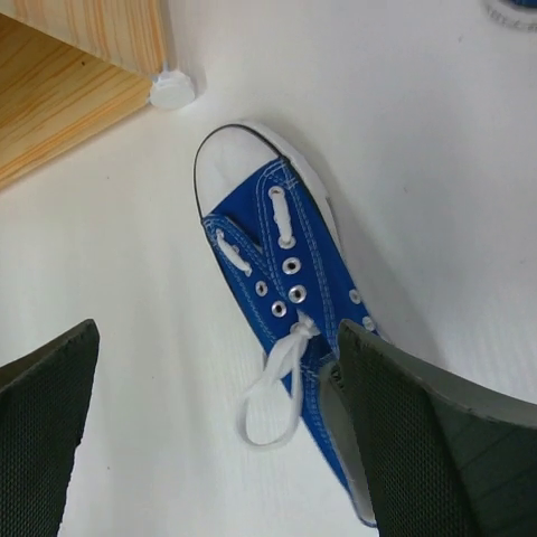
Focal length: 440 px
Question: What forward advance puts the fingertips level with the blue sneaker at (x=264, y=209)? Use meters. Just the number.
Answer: 0.115

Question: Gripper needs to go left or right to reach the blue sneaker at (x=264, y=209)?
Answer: right

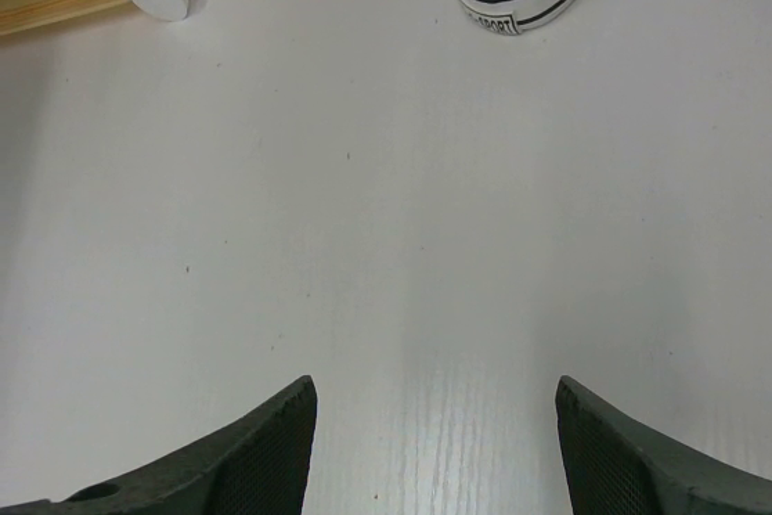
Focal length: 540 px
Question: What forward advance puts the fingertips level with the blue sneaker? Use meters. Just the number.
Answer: 0.197

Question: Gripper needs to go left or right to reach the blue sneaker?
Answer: right

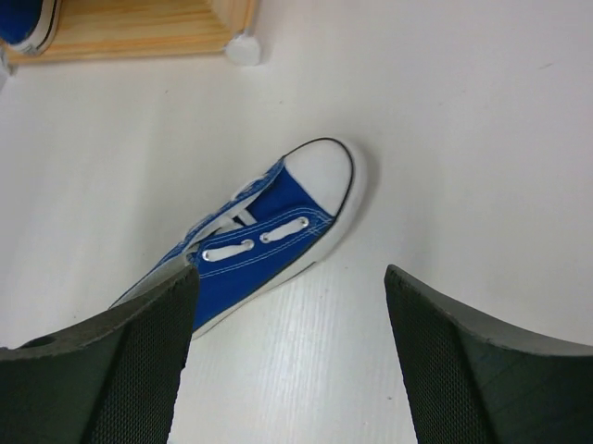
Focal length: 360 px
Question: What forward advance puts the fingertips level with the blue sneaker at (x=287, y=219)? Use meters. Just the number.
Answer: 0.112

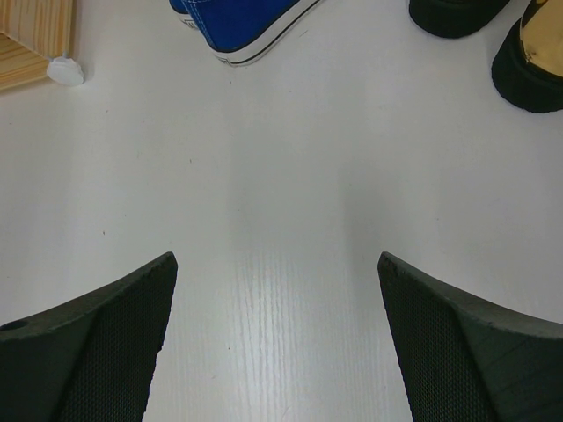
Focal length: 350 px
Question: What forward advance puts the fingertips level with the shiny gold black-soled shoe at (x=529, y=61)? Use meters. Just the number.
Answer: 0.137

